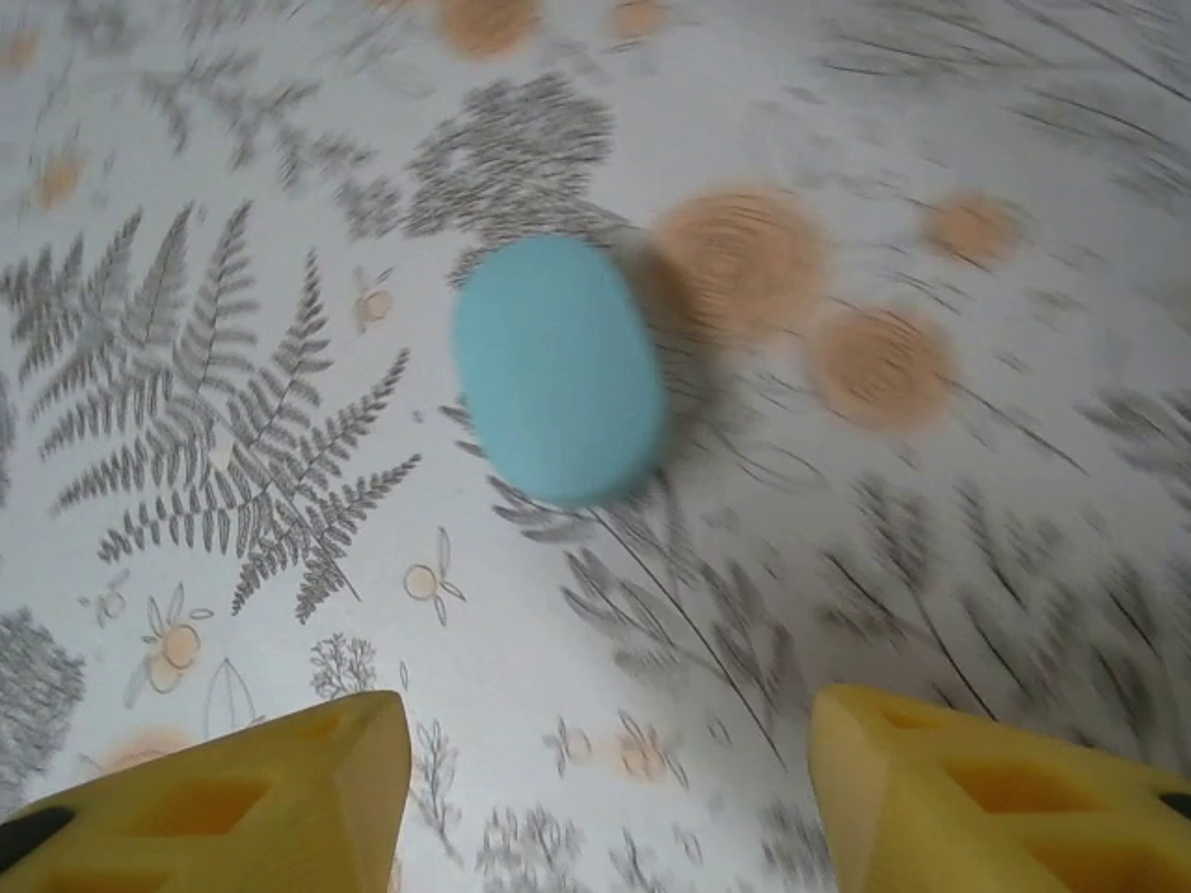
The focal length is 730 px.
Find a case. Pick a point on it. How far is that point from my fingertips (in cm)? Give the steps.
Where the fingertips would meet: pixel (610, 722), depth ~ 9.3 cm
Case: pixel (559, 367), depth ~ 14.9 cm
Forward = object depth - fingertip depth = 14.9 - 9.3 = 5.6 cm
Right of the fingertips ~ -1.0 cm
Down from the fingertips ~ -5.2 cm
Total distance = sqrt(forward**2 + right**2 + down**2) = sqrt(5.6**2 + (-1.0)**2 + (-5.2)**2) = 7.7 cm
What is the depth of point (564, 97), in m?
0.19
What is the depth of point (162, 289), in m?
0.21
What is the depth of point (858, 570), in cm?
15.2
